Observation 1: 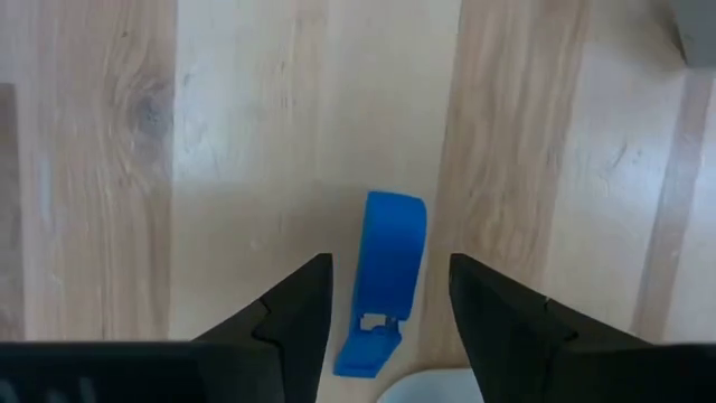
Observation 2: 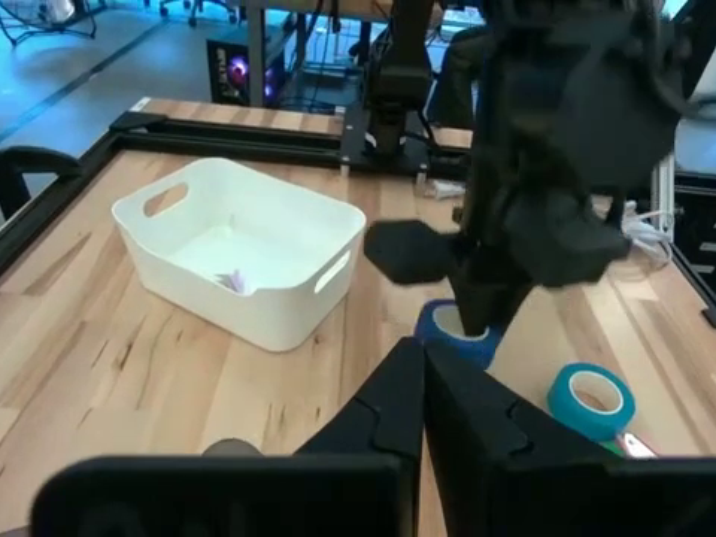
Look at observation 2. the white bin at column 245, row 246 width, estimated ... 22.1 cm
